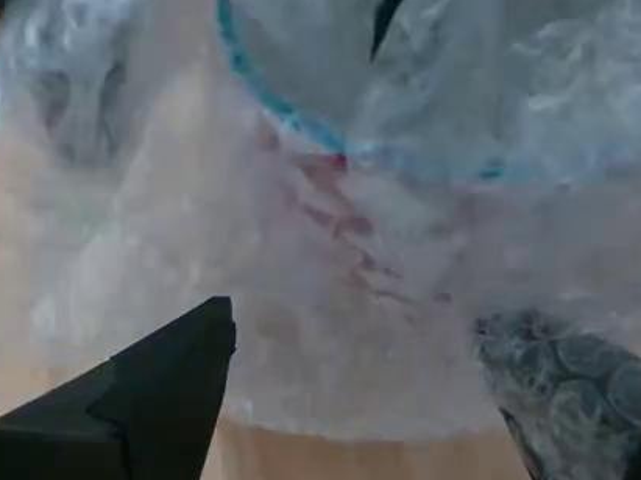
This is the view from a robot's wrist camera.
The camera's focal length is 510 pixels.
Between the point at (89,214) and the point at (518,468), the one that comes first in depth is the point at (518,468).
Of the point at (83,226) and the point at (635,381), the more distant from the viewpoint is the point at (83,226).
The distance from the camera to the point at (568,391) is 7.7 centimeters.
The point at (630,368) lies at roughly 7.2 centimeters from the camera.
Along the camera's viewing axis, the point at (172,326) is 8.6 centimeters out.
